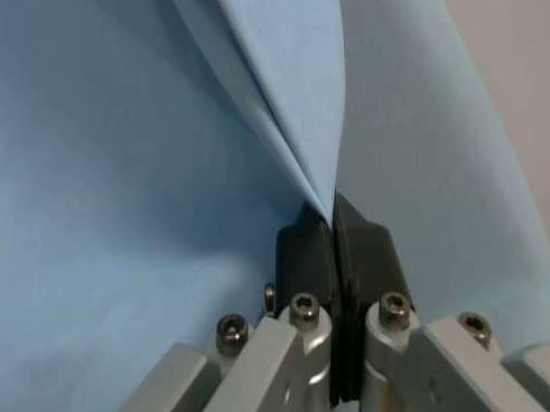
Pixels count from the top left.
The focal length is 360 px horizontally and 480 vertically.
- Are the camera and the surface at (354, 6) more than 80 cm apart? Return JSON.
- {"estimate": false}
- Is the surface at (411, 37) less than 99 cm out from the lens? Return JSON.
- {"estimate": true}
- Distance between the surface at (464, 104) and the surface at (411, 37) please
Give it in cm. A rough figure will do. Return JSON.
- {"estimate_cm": 9}
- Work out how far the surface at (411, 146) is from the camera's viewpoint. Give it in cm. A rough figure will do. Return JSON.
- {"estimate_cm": 45}
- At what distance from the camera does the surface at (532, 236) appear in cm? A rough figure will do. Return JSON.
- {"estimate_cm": 47}
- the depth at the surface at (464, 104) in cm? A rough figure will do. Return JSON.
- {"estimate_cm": 44}
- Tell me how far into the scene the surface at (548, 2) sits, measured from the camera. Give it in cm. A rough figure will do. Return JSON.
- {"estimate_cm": 45}
